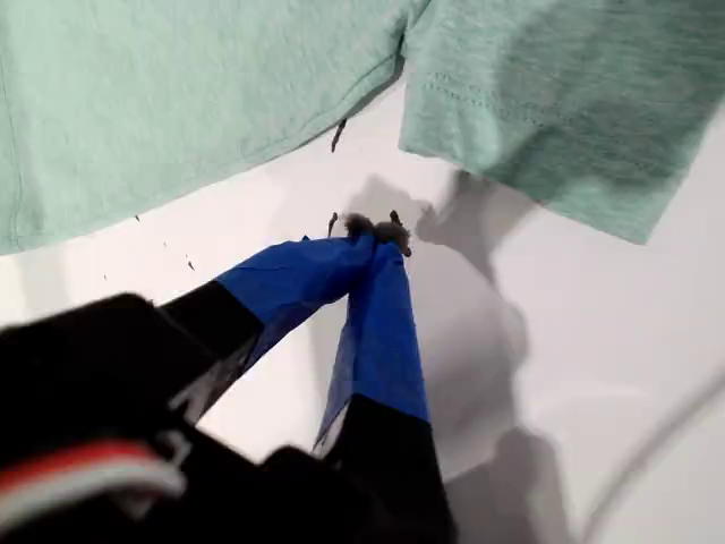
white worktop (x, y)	(636, 373)
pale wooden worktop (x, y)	No pale wooden worktop in this image.
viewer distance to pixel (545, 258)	15.3 cm.
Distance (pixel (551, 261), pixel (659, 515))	7.4 cm.
